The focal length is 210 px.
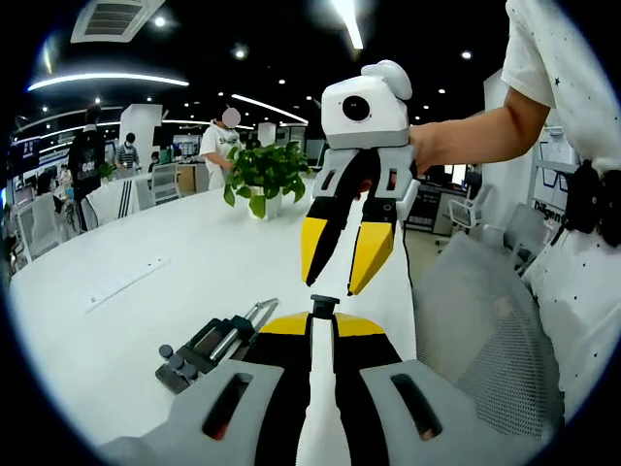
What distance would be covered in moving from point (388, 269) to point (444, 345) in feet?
0.904

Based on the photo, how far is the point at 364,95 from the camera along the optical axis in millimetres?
138

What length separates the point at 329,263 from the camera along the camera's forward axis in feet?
1.658

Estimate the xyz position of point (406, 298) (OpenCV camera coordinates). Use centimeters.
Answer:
(18.1, 15.0, 38.9)

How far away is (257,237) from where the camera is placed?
0.615 m

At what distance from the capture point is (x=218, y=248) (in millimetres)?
526

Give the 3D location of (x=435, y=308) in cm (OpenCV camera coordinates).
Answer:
(20.5, 14.4, 30.5)

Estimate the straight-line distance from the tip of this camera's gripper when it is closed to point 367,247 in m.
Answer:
0.055

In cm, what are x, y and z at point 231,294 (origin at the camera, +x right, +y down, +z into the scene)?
(-17.2, 13.2, 36.1)

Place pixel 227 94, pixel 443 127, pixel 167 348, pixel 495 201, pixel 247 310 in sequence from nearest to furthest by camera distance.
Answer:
1. pixel 167 348
2. pixel 443 127
3. pixel 247 310
4. pixel 495 201
5. pixel 227 94

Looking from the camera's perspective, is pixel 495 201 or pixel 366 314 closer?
pixel 366 314

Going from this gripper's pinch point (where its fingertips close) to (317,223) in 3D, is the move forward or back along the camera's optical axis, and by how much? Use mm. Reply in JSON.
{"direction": "forward", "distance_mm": 41}

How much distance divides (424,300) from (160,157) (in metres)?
3.807

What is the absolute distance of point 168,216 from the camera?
2.365ft

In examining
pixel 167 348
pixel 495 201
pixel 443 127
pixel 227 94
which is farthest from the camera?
pixel 227 94

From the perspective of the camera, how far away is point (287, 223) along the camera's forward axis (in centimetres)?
74.5

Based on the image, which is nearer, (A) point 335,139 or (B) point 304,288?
(A) point 335,139

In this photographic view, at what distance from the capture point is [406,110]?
0.520 ft

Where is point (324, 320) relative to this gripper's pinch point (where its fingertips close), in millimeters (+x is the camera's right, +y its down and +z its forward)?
(5, 102, 211)

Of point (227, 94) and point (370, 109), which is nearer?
point (370, 109)

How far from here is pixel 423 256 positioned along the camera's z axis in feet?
6.828

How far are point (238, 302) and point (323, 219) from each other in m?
0.283

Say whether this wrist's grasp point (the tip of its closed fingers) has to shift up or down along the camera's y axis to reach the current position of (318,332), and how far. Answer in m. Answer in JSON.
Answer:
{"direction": "down", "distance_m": 0.110}

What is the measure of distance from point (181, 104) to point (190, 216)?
5347 millimetres

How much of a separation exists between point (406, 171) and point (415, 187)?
0.051ft

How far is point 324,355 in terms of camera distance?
0.256m

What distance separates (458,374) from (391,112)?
1.022ft
